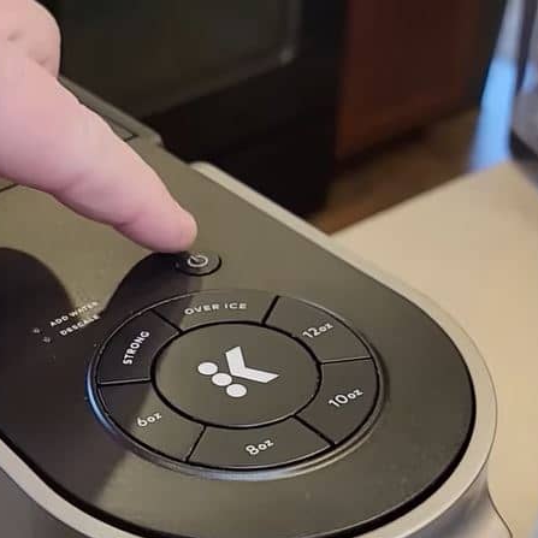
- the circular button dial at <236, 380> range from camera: 51.9 cm
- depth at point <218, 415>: 50.9 cm
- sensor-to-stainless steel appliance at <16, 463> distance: 50.1 cm
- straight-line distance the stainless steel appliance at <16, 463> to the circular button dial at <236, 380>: 6.8 cm
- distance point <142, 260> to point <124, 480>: 9.7 cm
